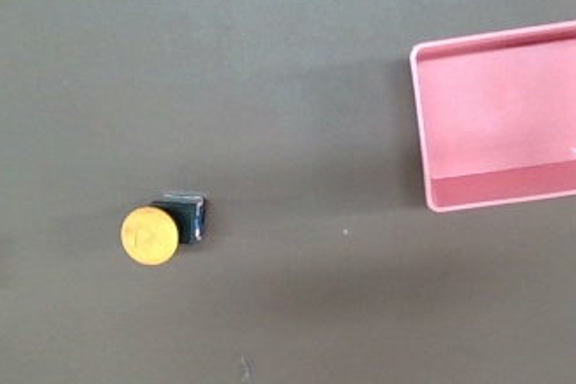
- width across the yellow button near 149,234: 0.035 metres
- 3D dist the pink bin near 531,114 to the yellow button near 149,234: 0.285 metres
